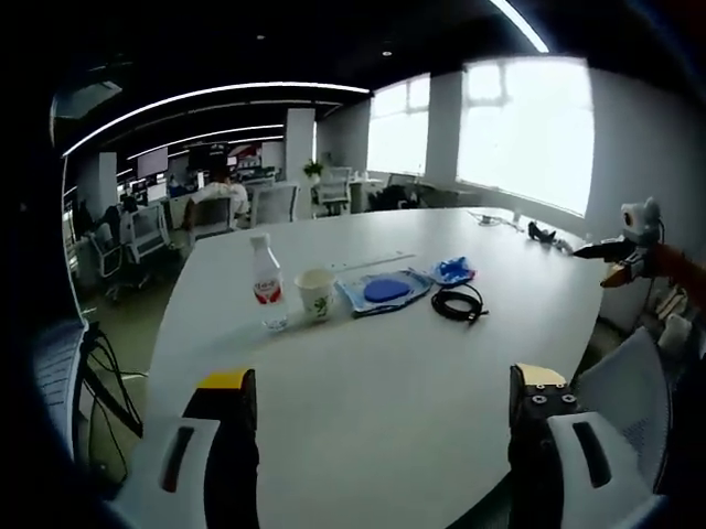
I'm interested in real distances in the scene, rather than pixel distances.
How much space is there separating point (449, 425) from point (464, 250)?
2.202 ft

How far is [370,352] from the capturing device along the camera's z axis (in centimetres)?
36.4

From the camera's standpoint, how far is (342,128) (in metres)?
4.89

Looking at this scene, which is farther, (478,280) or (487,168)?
(487,168)

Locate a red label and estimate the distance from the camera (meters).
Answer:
(266,284), 0.344 meters

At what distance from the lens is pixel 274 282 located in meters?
0.35

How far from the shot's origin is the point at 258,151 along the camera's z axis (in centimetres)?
500.3

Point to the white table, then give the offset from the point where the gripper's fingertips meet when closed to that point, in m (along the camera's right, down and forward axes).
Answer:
(364, 386), offset (-0.014, 0.110, 0.178)

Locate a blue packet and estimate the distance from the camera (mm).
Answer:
(452, 270), 612 mm

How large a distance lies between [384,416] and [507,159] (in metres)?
2.81

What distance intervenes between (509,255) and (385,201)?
2.27 m

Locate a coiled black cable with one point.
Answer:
(458, 302)

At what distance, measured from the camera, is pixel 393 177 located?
307.4cm

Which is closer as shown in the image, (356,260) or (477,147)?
(356,260)

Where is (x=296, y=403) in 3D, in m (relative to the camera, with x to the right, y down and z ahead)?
(-0.106, 0.176, 0.264)

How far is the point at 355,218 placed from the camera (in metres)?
1.15

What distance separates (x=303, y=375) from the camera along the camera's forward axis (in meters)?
0.31

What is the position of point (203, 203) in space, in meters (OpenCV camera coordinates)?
(-1.543, -0.616, 1.609)

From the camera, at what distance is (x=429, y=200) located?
9.360 feet

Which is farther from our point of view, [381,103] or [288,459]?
[381,103]

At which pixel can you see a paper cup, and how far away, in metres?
(316,293), 0.390 metres

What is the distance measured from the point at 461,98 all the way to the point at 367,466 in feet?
11.45
